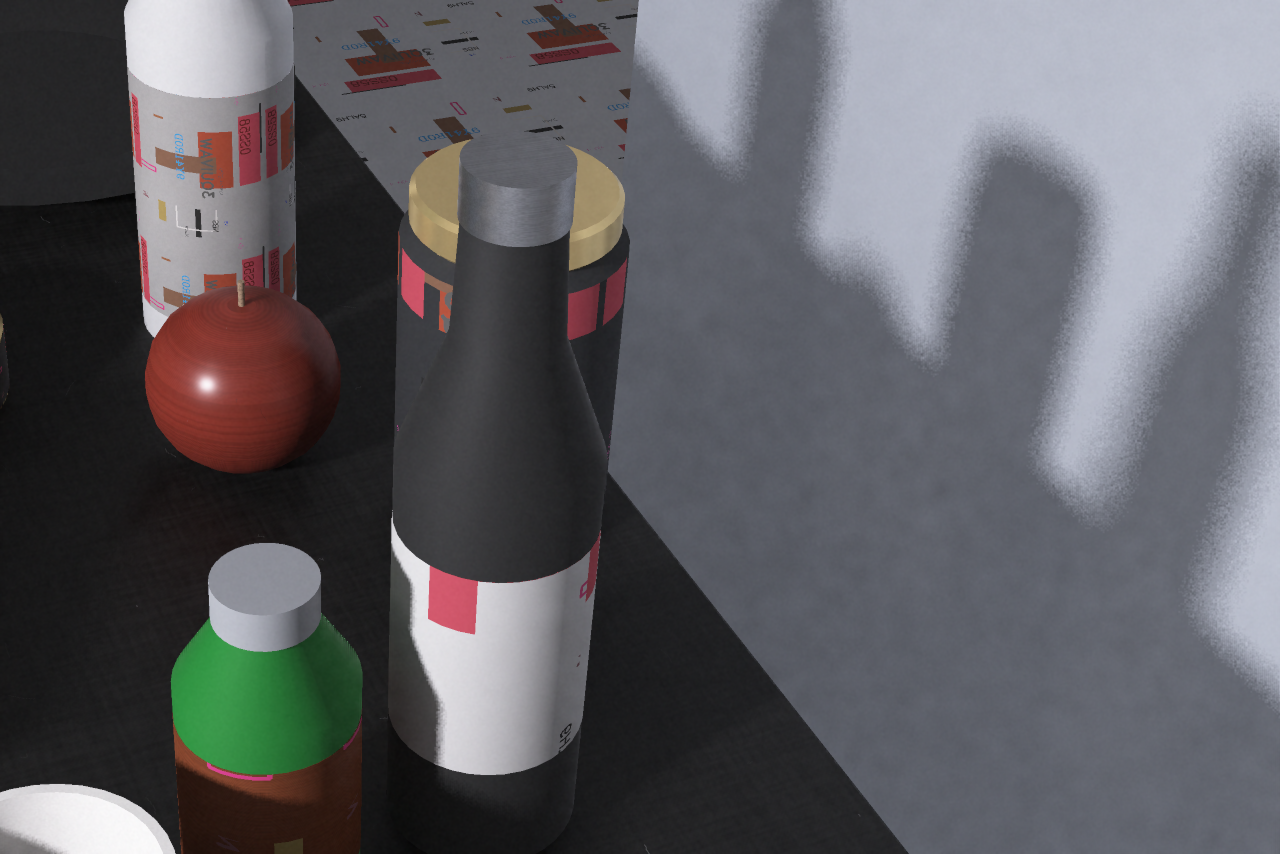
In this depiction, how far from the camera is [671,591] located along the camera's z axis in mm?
749

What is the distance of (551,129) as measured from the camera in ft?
9.399

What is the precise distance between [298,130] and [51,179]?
12.9cm

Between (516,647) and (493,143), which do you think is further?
(516,647)

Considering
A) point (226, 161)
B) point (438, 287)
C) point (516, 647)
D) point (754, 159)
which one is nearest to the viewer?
point (516, 647)

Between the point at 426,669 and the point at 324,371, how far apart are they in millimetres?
195

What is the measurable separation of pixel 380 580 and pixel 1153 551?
438 mm

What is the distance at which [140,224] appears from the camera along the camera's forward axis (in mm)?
824

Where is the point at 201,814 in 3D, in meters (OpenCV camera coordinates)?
(-0.123, 0.109, 0.581)

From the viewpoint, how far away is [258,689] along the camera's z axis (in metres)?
0.555

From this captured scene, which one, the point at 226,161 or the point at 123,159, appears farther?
the point at 123,159

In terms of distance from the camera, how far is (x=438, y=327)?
0.697 meters

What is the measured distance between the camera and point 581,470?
56.4cm

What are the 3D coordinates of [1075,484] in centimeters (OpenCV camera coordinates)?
(22.3, 2.9, 105.6)

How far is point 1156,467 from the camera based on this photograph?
99.5cm

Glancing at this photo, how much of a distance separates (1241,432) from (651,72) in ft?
1.856

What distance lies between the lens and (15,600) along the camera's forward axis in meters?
0.715
